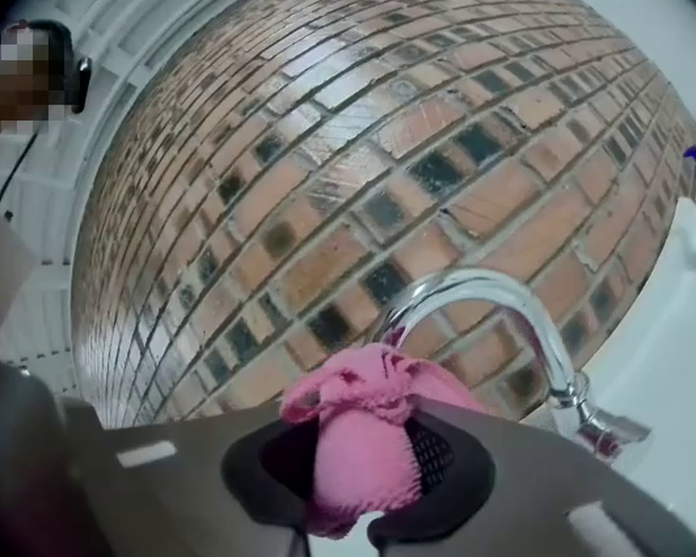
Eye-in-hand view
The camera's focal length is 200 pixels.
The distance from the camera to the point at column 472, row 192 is 17.4 cm.
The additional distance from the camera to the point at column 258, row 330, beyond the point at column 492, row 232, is 6.4 cm.
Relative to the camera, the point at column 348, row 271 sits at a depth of 20.4 cm.
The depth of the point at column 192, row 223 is 26.9 cm.
